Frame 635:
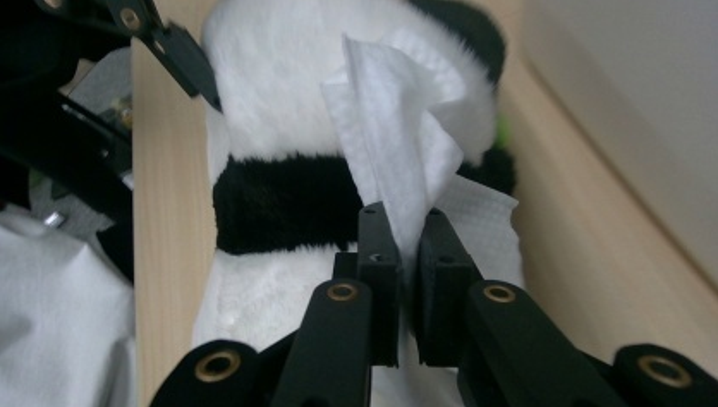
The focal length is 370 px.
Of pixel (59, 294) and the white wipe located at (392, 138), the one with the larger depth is pixel (59, 294).
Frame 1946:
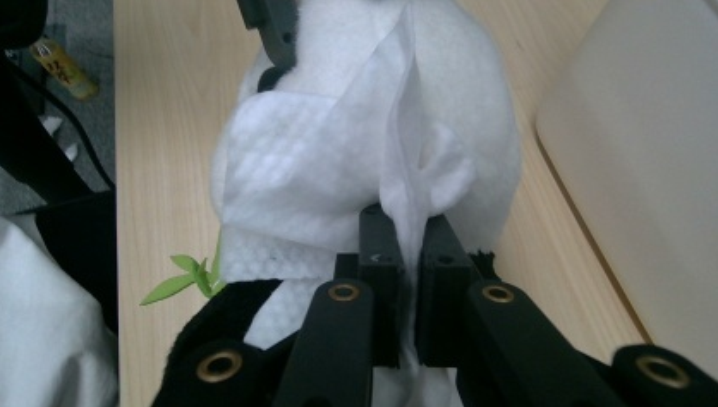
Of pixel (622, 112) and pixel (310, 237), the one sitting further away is pixel (622, 112).
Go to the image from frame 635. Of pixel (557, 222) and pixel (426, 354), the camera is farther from pixel (557, 222).
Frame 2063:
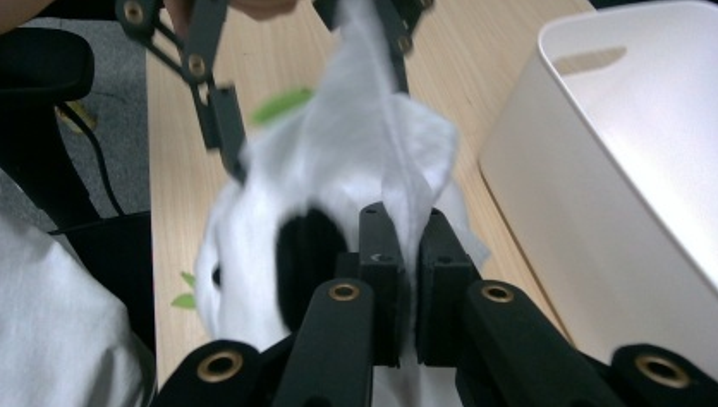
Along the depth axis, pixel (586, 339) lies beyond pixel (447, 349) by 0.20 metres.
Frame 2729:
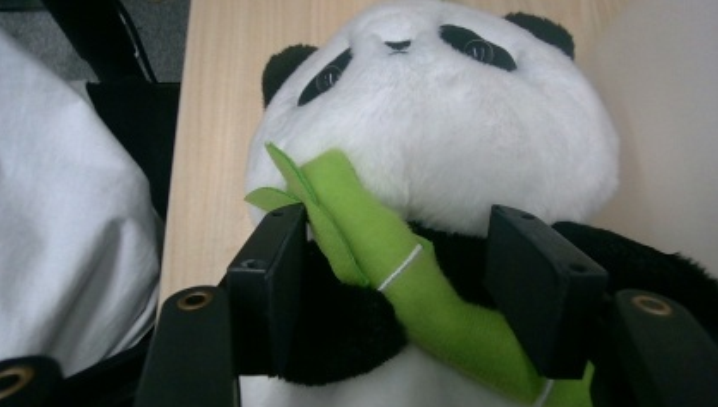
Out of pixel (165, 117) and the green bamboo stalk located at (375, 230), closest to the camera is the green bamboo stalk located at (375, 230).
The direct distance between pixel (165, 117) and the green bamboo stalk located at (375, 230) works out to 0.30 metres.
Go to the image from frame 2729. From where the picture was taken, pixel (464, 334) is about 0.09 metres away.
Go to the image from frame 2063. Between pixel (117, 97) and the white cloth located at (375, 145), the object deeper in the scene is pixel (117, 97).
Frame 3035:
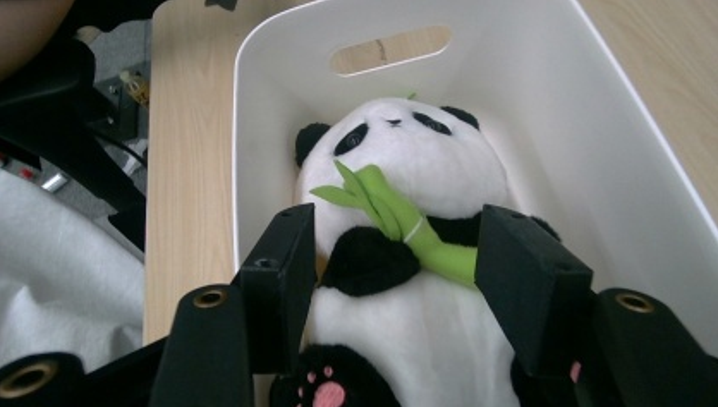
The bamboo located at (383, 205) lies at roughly 0.17 metres from the camera.
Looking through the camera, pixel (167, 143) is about 0.39 metres away.
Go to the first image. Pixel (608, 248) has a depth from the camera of 0.20 metres.
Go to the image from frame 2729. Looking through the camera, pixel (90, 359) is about 0.25 metres away.
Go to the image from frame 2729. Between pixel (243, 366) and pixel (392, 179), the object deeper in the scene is pixel (392, 179).
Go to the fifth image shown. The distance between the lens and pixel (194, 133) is 0.39 metres.
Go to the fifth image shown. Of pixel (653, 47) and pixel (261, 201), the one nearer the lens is pixel (261, 201).
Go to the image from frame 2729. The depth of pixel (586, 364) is 0.07 metres.
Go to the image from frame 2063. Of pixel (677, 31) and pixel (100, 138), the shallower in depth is pixel (677, 31).
